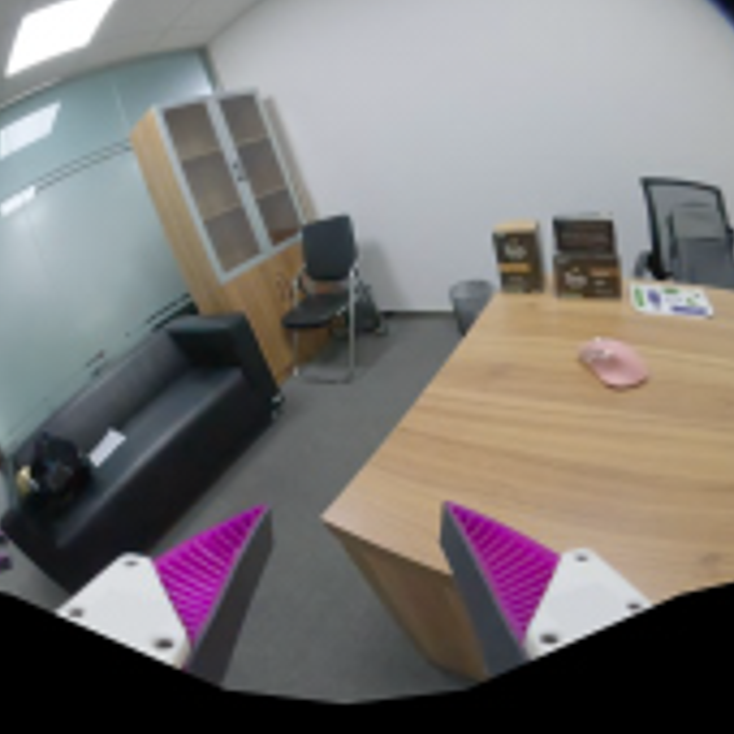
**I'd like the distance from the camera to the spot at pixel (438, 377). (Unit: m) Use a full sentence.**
From the lens, the spot at pixel (438, 377) is about 0.620 meters away.

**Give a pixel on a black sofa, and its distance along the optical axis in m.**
(131, 442), 1.568 meters

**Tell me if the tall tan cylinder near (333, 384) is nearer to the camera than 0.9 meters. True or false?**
I don't see any tall tan cylinder in this image.

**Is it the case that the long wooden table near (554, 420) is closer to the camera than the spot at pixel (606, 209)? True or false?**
True.

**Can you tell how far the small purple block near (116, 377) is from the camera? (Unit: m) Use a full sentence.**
I can't tell, because I don't see any small purple block.

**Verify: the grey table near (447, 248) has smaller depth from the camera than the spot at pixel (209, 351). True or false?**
I can't tell, because I don't see any grey table.

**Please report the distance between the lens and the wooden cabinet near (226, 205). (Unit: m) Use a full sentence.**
As far as I can tell, the wooden cabinet near (226, 205) is 2.029 meters from the camera.

